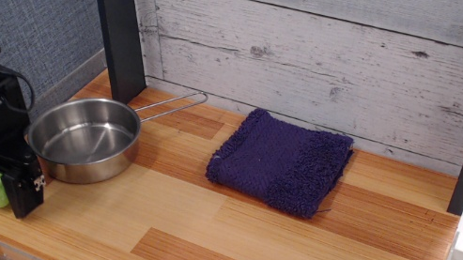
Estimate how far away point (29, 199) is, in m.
0.464
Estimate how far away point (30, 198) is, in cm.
46.5
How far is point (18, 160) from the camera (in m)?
0.421
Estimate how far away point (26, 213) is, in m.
0.460
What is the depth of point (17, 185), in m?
0.433
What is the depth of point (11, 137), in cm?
43.9
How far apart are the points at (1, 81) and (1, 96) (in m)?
0.011
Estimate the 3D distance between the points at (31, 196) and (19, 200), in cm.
2.0
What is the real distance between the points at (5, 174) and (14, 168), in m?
0.008
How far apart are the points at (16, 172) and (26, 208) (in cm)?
3.7
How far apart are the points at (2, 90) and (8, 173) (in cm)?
6.1
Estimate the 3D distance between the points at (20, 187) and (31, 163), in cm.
2.3
